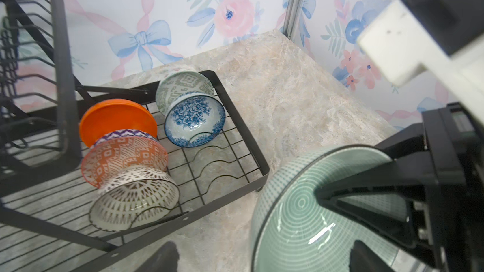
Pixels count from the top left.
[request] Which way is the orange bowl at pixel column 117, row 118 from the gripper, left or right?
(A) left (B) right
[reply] A
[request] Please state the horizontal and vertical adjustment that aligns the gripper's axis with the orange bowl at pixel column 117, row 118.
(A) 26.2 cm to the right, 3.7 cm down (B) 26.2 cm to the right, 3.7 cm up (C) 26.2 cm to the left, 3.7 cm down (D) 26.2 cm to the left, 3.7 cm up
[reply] C
